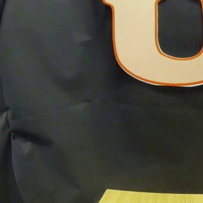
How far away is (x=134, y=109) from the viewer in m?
0.50

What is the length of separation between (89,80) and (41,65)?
0.14 m

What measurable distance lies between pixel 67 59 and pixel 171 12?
29.4 cm

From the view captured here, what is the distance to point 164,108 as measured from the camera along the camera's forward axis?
46.7 cm

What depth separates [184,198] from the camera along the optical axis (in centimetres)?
50.4

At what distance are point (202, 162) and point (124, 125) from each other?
0.869 ft

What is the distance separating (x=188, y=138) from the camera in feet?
1.52

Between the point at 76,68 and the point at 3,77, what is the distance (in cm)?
19.8

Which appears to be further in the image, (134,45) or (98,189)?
(98,189)

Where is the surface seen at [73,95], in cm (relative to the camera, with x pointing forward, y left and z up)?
(52.1, 7.9, 2.0)

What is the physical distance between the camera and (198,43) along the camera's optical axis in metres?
0.39

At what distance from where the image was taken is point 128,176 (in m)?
0.57

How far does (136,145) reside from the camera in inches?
20.97

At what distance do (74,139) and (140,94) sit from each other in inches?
9.15

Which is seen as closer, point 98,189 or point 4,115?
point 4,115

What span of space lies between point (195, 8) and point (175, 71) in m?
0.19

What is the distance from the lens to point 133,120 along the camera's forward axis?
1.683 ft

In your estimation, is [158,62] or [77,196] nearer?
[158,62]

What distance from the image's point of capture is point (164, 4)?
0.40 m

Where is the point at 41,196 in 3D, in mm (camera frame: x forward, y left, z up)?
(481, 197, -300)

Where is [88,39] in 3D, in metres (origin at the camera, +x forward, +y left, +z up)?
(0.510, 0.044, 0.199)
